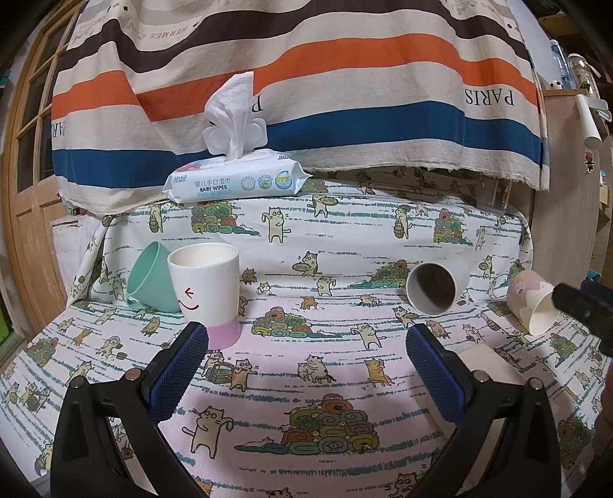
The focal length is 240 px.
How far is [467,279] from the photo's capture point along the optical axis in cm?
31.7

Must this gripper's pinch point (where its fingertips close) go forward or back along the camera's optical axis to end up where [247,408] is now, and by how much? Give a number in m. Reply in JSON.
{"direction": "forward", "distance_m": 0.038}

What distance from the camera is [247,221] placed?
0.334 m

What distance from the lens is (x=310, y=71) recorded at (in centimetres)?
30.4

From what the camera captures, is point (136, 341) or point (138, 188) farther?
point (138, 188)

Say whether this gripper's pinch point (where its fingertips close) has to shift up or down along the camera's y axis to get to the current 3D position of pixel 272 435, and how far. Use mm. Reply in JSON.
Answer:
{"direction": "down", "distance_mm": 106}

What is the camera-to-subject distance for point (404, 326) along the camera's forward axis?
287mm

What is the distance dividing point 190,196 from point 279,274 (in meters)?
0.179

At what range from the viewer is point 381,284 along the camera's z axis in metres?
0.387

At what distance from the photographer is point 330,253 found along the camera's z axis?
349mm

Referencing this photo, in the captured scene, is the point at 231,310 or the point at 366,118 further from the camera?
the point at 366,118

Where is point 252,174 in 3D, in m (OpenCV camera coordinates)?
(-0.073, -0.112, 0.308)

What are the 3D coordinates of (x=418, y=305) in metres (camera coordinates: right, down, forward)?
(0.175, 0.076, 0.328)

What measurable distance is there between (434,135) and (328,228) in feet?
0.734

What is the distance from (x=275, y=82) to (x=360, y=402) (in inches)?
18.04

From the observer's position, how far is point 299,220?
335 millimetres

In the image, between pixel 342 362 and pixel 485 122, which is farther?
pixel 485 122

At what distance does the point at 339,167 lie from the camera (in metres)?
0.395

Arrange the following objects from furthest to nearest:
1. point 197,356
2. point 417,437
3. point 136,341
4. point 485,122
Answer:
point 485,122
point 136,341
point 417,437
point 197,356

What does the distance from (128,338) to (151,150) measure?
29.6 cm

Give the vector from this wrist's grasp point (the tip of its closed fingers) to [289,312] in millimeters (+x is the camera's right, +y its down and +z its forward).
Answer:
(-21, 43, 187)

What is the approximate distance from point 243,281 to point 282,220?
120 millimetres

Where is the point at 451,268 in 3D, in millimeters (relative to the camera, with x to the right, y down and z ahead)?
(203, 18, 283)

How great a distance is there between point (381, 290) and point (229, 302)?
0.810ft

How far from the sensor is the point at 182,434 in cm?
12.9

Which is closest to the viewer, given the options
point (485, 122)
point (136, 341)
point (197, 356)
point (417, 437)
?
point (197, 356)

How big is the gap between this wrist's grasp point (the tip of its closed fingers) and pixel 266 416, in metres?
0.109
